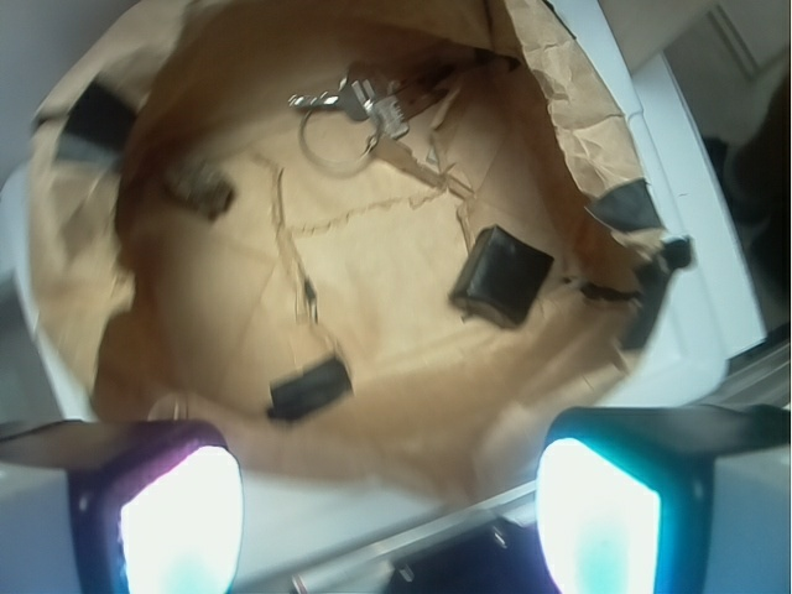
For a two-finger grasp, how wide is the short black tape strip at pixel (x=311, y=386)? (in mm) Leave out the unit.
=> 24
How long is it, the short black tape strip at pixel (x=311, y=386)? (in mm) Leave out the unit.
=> 56
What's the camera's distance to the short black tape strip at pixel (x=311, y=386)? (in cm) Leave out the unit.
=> 25.0
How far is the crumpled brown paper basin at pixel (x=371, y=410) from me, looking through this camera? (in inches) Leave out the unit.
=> 9.3
